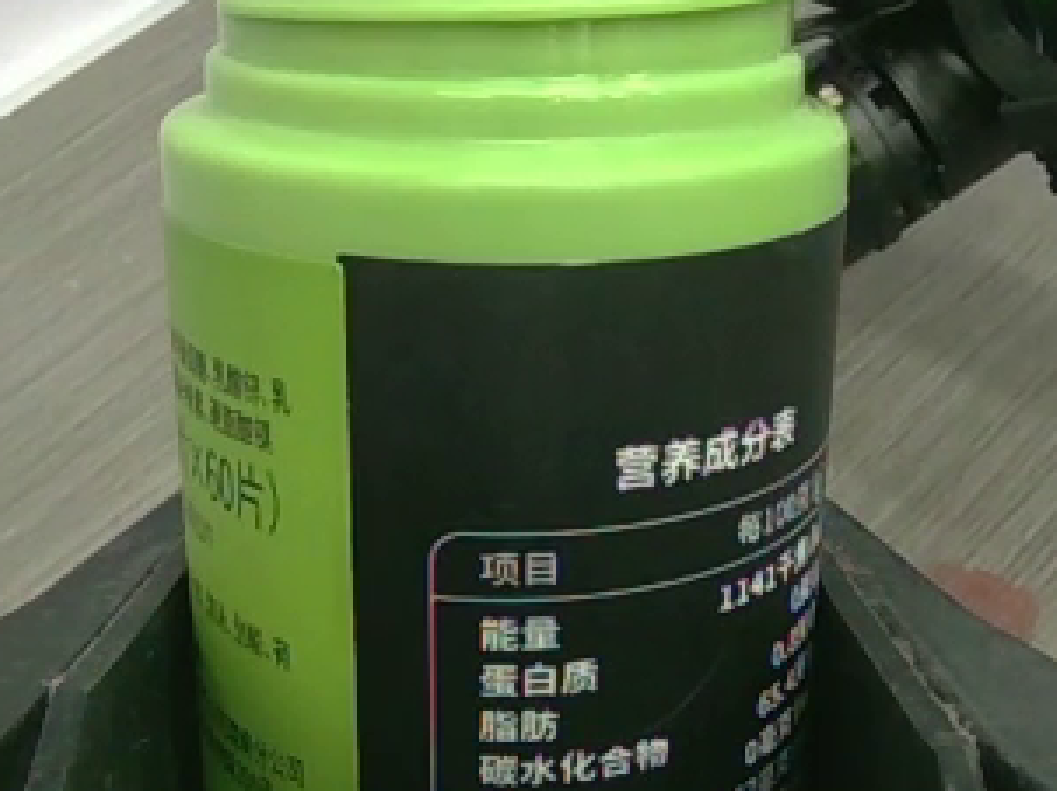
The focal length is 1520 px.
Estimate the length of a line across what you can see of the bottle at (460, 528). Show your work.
Physical size ≈ 4.5 cm
Opposite edges: (187, 528), (813, 528)
Size in the image = 813 - 187 = 626 px
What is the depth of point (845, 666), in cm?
10.8
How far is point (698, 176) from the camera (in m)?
0.094
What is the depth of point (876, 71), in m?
0.404
